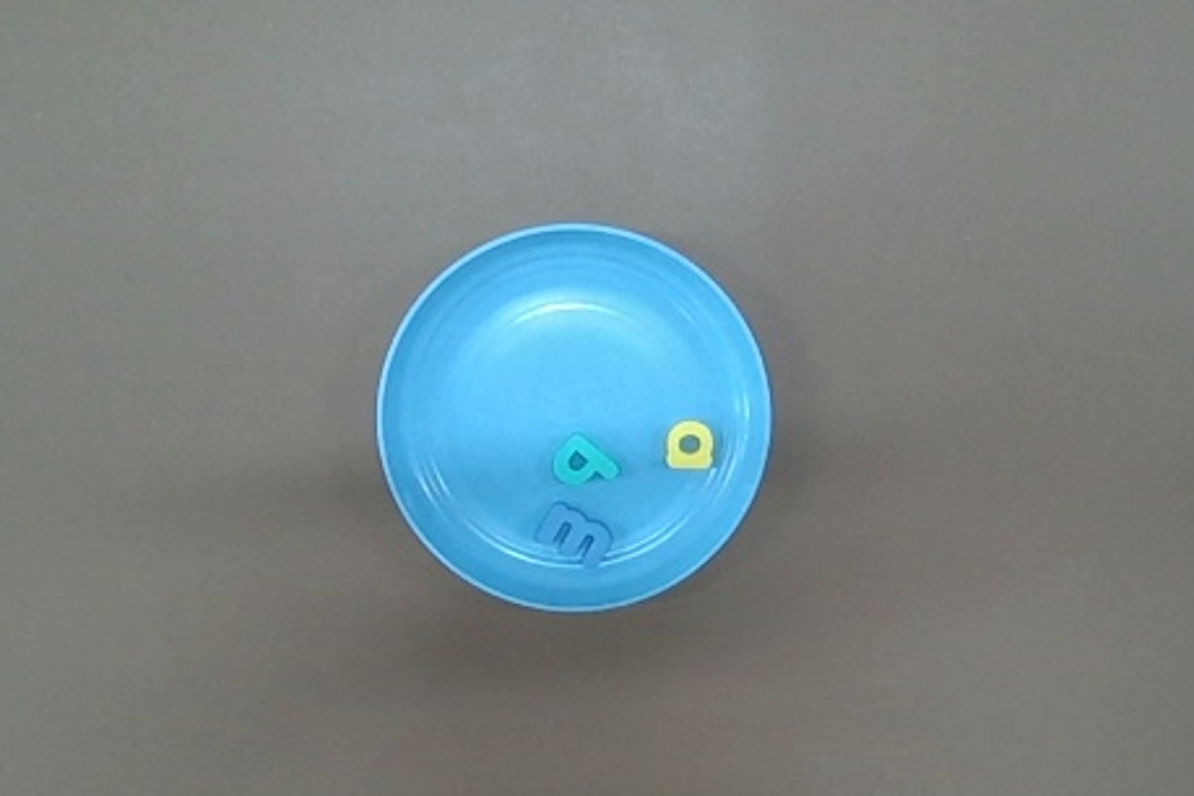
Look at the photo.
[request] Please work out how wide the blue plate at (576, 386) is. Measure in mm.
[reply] 196mm
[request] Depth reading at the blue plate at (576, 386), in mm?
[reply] 525mm
